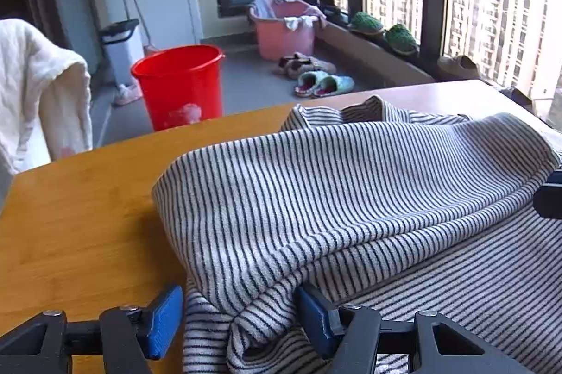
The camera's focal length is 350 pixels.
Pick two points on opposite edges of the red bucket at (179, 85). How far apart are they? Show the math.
Actual size: about 27.8 cm
Edge pixels: (142, 94), (221, 76)
Apparent size = sqrt((221 - 142)^2 + (94 - 76)^2) = 81 px
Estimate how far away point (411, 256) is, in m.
0.157
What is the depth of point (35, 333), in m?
0.077
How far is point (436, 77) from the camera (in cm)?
112.2
